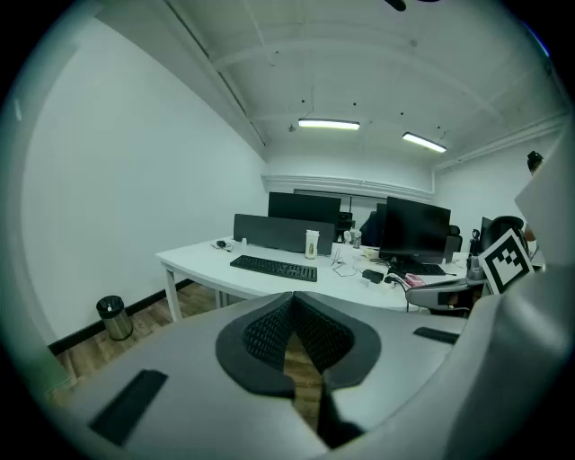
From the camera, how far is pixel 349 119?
8.190 ft

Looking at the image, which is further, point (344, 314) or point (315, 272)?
point (315, 272)

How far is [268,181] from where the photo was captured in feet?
12.77

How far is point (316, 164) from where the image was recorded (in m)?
3.65

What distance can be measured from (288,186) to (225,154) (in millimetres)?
2107

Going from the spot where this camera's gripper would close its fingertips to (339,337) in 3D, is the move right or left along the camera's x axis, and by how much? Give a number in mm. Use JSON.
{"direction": "right", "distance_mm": 18}

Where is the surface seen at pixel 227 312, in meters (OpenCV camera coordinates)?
(-0.039, 0.054, 0.072)

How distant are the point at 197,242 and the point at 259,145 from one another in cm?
311.1

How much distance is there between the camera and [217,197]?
2.04 meters

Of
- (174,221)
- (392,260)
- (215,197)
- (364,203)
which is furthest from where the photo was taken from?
(364,203)

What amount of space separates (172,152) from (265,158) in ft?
10.23

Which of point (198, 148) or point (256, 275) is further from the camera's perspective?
point (198, 148)

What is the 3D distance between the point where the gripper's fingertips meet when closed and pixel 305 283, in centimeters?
51.5

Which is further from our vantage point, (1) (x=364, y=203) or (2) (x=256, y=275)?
(1) (x=364, y=203)

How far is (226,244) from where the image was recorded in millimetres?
1031

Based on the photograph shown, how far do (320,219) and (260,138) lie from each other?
3.67 metres

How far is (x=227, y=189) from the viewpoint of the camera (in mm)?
2264

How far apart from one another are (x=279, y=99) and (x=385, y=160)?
3.26 m

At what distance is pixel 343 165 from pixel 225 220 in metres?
3.33

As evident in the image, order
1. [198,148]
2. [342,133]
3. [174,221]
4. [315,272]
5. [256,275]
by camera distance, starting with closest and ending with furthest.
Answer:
[256,275] → [315,272] → [174,221] → [198,148] → [342,133]

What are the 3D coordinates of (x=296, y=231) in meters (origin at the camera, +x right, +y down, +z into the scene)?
(0.055, 0.043, 1.029)

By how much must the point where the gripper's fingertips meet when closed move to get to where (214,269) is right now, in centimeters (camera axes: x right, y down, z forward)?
(-37.2, 16.1, 48.0)

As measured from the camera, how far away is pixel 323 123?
2.30 metres

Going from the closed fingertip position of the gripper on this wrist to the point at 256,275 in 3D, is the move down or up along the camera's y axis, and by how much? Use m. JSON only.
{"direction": "down", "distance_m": 0.180}

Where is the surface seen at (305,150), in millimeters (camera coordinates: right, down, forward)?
(449, -2215, 3678)

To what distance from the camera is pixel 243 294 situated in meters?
0.50

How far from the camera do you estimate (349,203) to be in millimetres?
3973
